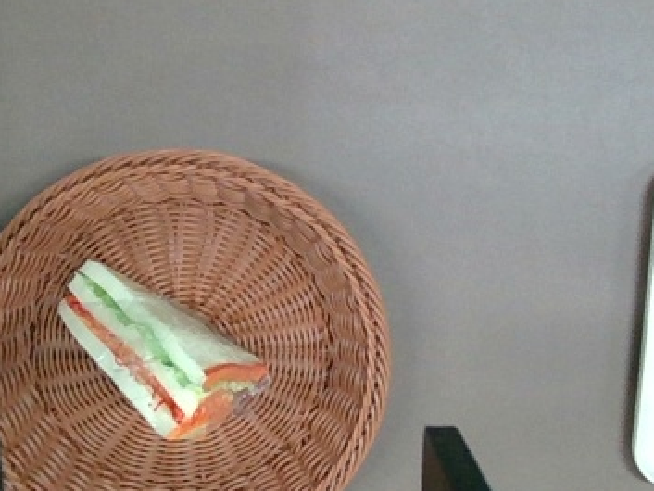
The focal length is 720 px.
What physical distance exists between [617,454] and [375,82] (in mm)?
359

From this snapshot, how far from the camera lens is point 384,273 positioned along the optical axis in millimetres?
558

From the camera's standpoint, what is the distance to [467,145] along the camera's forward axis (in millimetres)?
548

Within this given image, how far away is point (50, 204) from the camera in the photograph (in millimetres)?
473

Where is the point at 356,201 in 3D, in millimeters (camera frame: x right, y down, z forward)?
(22, -34, 547)

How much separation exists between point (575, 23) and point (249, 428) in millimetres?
399

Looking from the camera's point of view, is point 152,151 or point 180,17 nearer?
point 152,151

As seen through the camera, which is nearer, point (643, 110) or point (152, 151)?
point (152, 151)

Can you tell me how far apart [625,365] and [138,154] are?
413 mm

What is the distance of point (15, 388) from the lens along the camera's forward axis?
0.521m

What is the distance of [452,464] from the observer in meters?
0.132

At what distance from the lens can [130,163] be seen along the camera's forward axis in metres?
0.478

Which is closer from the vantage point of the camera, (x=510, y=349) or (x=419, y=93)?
(x=419, y=93)

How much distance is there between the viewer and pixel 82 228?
51.4 cm

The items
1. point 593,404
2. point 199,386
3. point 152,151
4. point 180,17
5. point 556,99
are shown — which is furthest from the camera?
point 593,404

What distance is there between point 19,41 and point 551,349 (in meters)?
0.467

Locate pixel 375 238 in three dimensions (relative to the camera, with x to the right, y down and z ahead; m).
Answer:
(0.036, -0.006, 0.553)

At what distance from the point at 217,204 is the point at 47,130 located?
137 mm

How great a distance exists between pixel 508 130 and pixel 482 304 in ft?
0.448

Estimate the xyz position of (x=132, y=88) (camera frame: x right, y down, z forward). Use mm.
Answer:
(-143, -116, 520)

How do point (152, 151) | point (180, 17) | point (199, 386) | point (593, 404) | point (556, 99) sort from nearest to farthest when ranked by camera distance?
point (199, 386) → point (152, 151) → point (180, 17) → point (556, 99) → point (593, 404)

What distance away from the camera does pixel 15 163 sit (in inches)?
20.48

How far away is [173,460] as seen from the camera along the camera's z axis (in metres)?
0.562
